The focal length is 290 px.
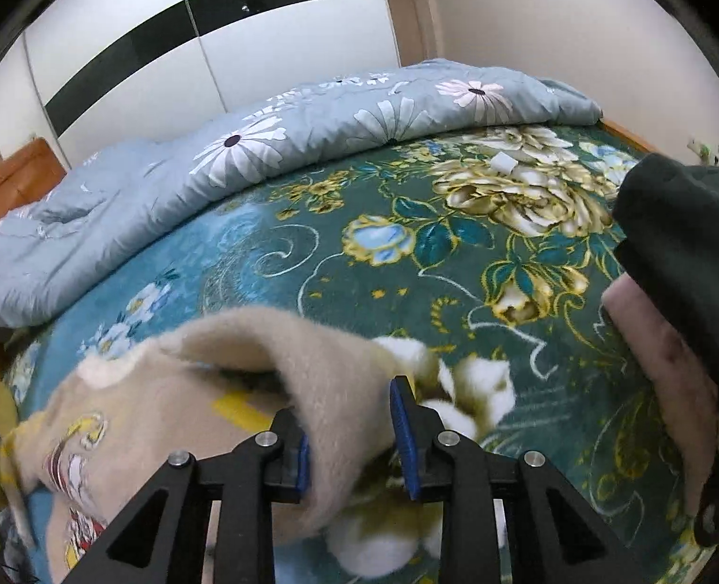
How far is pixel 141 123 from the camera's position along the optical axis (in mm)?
1087

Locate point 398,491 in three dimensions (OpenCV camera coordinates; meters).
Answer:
(0.023, 0.113, 0.135)

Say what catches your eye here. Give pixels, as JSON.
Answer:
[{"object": "sweater", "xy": [318, 373]}]

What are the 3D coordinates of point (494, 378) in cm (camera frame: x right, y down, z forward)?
(9.0, 5.6, 17.0)

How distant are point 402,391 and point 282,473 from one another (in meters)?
0.055

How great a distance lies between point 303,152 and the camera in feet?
1.378

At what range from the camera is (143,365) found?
205 mm

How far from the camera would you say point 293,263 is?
0.293m

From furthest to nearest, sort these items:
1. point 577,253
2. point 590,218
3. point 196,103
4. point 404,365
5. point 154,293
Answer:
point 196,103 → point 154,293 → point 590,218 → point 577,253 → point 404,365

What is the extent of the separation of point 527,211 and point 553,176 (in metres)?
0.127

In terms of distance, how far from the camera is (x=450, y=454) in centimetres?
6.8

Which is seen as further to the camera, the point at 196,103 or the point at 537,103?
the point at 196,103

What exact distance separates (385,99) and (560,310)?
1.491ft

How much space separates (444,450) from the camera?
0.230 feet

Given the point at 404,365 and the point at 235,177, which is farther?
the point at 235,177

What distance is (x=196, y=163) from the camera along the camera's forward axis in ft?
1.438

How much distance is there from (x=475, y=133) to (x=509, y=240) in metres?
0.315

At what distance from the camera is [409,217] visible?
11.88 inches
